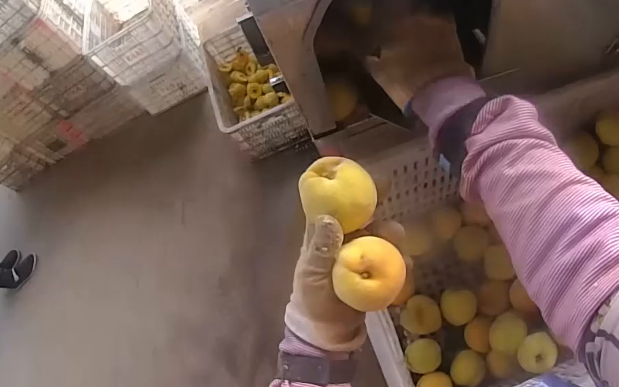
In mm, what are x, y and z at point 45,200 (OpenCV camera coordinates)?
(-1518, -3, 2068)

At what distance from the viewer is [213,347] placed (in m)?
1.446

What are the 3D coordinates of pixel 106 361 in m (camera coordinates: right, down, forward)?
(-0.900, 0.715, 1.573)

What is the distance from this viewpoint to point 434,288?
70.1 cm

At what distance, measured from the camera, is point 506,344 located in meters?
0.551

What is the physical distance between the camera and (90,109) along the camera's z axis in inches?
72.47

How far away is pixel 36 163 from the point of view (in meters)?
2.070

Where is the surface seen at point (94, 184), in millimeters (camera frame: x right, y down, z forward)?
(-1119, -75, 1980)

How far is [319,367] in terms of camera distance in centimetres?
32.8

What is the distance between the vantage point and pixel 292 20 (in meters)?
0.295

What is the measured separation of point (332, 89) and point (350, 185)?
0.593 feet

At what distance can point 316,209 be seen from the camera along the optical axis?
327mm

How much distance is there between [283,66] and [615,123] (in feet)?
1.811

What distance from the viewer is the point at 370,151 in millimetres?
486
